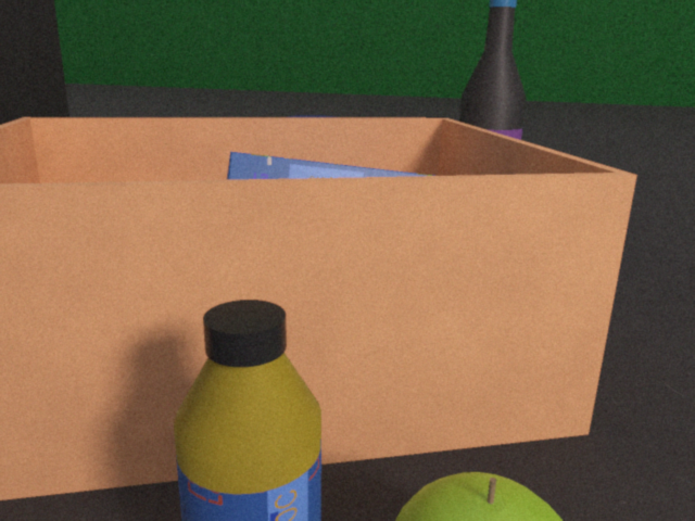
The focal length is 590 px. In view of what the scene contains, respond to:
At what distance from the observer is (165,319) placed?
299mm

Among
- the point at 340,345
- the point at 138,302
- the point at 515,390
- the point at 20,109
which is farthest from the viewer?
the point at 20,109

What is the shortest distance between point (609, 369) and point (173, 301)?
34.4cm

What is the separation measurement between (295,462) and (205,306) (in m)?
0.115

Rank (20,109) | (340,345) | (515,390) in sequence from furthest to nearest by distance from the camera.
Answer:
(20,109), (515,390), (340,345)

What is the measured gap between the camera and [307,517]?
8.90 inches

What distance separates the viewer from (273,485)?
209mm

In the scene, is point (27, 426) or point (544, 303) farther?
point (544, 303)

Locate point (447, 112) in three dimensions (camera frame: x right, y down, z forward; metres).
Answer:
(0.438, -0.646, 2.554)

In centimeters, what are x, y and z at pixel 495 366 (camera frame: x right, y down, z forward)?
(8.8, 6.3, 34.8)

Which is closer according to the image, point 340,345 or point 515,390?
point 340,345

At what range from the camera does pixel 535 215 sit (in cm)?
32.0

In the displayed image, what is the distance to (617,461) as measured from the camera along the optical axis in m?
0.355

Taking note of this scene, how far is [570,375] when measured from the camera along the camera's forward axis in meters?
0.362

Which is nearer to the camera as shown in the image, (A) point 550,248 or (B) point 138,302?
(B) point 138,302

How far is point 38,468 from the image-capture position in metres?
0.312

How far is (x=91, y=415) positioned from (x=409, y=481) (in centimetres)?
17.8

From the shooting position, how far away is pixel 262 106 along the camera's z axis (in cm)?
261.3

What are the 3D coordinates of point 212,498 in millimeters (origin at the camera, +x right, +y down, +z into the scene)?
(-48, 85, 209)

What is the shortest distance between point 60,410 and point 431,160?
16.68 inches

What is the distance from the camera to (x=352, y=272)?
12.22 inches

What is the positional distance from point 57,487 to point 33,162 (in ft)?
1.045

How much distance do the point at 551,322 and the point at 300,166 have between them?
0.583 ft
